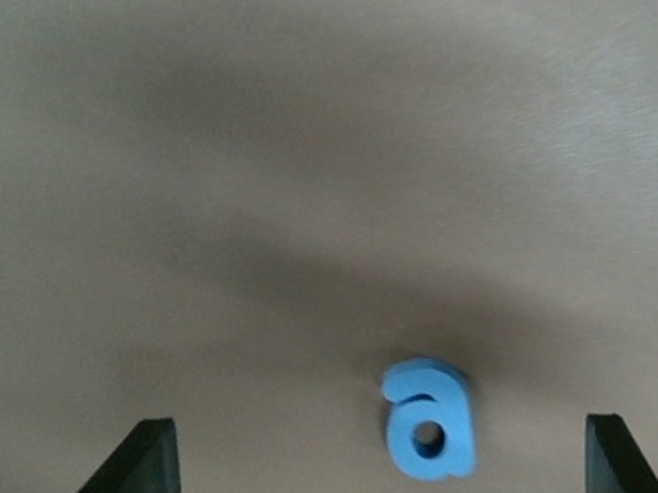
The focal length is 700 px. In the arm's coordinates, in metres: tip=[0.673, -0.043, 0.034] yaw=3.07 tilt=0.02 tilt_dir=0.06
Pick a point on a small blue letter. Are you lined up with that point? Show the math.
Small blue letter: at (427, 391)
Going straight down, the gripper lands at: (390, 375)
Gap right in the picture: about 0.010 m
Gap up in the picture: about -0.004 m
Picture right, in the arm's axes = (cos(yaw), sin(yaw)) = (cos(3.07), sin(3.07)) = (-0.997, 0.072)
Picture up, in the arm's axes = (-sin(yaw), cos(yaw)) = (-0.072, -0.997)
Move = gap right * picture right + gap up * picture up = 0.010 * (-0.997, 0.072) + (-0.004) * (-0.072, -0.997) = (-0.010, 0.005) m
Target = tip + move = (0.673, -0.043) + (-0.010, 0.005) = (0.663, -0.038) m
Length of the move = sqrt((-0.010)^2 + 0.005^2) = 0.011 m
Lined up (within 0.02 m)? 0.011 < 0.02, so yes
